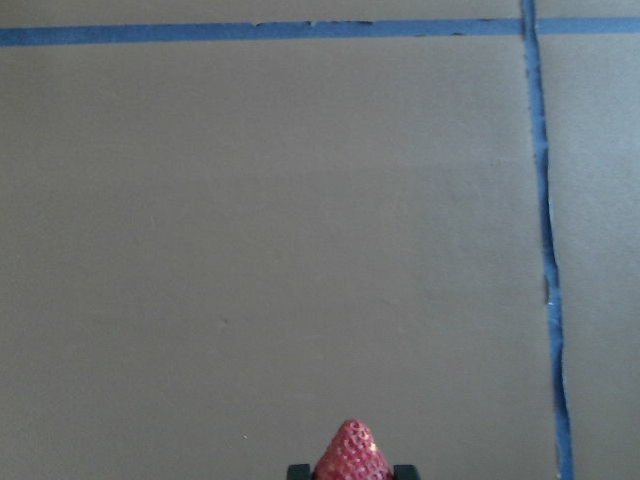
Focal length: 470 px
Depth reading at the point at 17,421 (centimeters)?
~23.7 centimeters
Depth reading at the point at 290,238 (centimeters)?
~26.0 centimeters
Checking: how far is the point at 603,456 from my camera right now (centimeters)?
~28.4 centimeters
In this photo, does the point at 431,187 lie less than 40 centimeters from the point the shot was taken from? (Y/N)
Y
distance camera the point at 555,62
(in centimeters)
~28.6 centimeters
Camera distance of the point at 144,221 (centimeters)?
~24.9 centimeters
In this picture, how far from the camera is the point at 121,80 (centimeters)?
~24.9 centimeters
